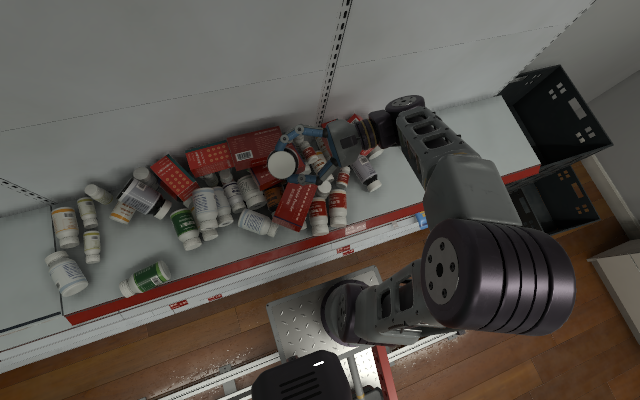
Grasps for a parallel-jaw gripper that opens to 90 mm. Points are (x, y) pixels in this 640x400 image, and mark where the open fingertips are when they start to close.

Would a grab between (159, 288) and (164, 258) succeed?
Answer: Yes

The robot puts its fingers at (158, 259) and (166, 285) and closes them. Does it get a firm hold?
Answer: Yes

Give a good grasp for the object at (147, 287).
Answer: [[140, 267], [151, 293]]

